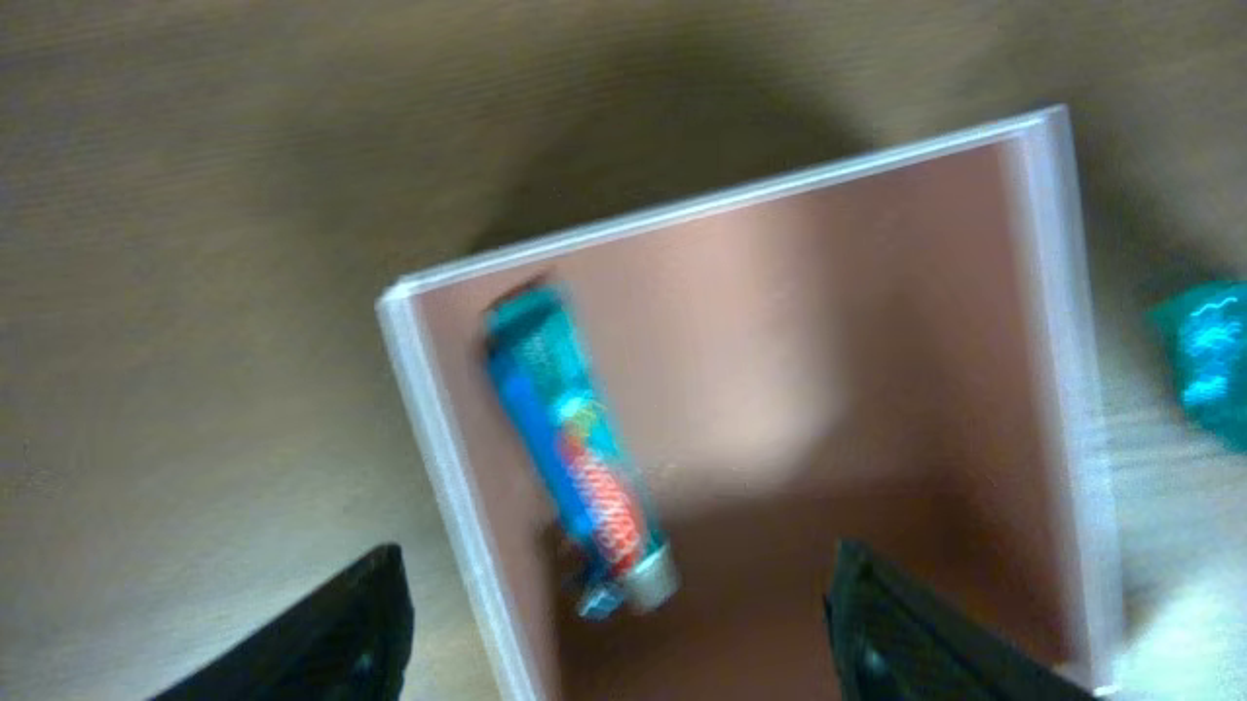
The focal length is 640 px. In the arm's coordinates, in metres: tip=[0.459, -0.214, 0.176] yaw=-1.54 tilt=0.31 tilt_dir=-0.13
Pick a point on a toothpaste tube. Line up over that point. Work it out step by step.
Toothpaste tube: pixel (534, 361)
Where the gripper would land: (602, 365)
Gap right in the image ≈ -0.028 m
Gap up in the image ≈ 0.005 m
Image right, in the arm's axes = (cos(yaw), sin(yaw)) = (cos(-1.54), sin(-1.54)) = (0.031, -1.000)
Image up, in the arm's axes = (-sin(yaw), cos(yaw)) = (1.000, 0.031)
Move = gap right × image right + gap up × image up = -0.028 × (0.031, -1.000) + 0.005 × (1.000, 0.031) = (0.004, 0.028) m
Goal = tip + move = (0.459, -0.214) + (0.004, 0.028) = (0.463, -0.186) m
Length of the move = √(0.004² + 0.028²) = 0.028 m
Lined up to begin with (within 0.02 m)? 0.028 ≥ 0.02, so no
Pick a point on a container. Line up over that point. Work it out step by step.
Container: pixel (832, 312)
Where the gripper would land: (602, 365)
Gap right in the image ≈ 0.101 m
Gap up in the image ≈ 0.024 m
Image right, in the arm's axes = (cos(yaw), sin(yaw)) = (cos(-1.54), sin(-1.54)) = (0.031, -1.000)
Image up, in the arm's axes = (-sin(yaw), cos(yaw)) = (1.000, 0.031)
Move = gap right × image right + gap up × image up = 0.101 × (0.031, -1.000) + 0.024 × (1.000, 0.031) = (0.027, -0.100) m
Goal = tip + move = (0.459, -0.214) + (0.027, -0.100) = (0.486, -0.314) m
Length of the move = √(0.027² + (-0.100)²) = 0.104 m
Lined up to begin with (within 0.02 m)? 0.104 ≥ 0.02, so no
